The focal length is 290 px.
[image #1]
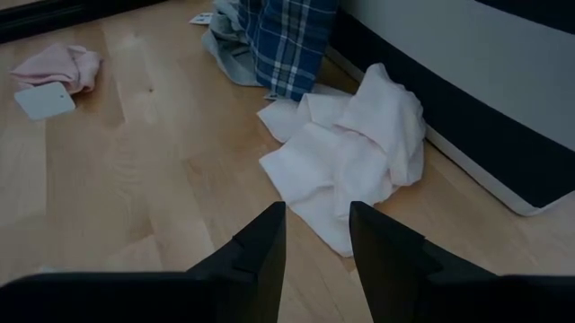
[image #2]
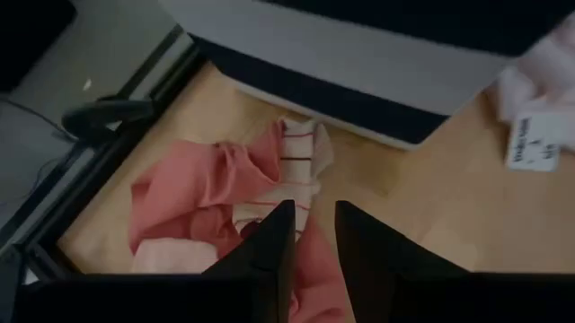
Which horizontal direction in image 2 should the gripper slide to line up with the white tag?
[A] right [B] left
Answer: [A] right
